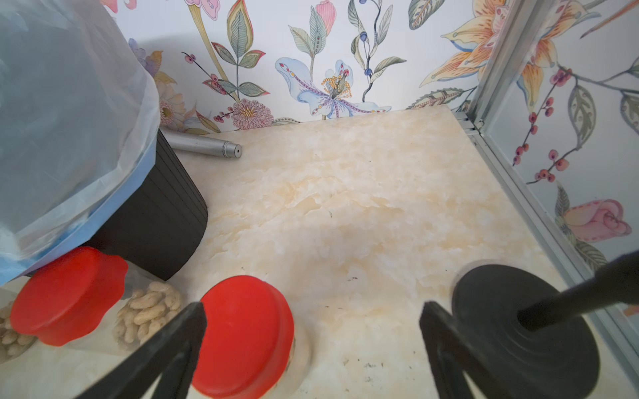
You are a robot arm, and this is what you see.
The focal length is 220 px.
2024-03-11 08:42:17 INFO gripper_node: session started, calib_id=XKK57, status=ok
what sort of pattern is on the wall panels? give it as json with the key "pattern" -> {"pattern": "floral"}
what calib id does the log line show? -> XKK57
camera distance: the spot at (246, 333) less than the spot at (337, 189)? -> yep
How far from the spot @ (204, 145) is the spot at (337, 189)? Use cm. No need to be exact. -> about 28 cm
Quick one: depth of the spot @ (204, 145)? Use cm. No need to be exact. -> about 45 cm
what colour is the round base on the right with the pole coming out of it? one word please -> black
Tell me: the spot at (213, 136) or the spot at (126, 203), which is nearer the camera? -> the spot at (126, 203)
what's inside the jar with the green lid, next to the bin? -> the lid's red; it holds peanuts
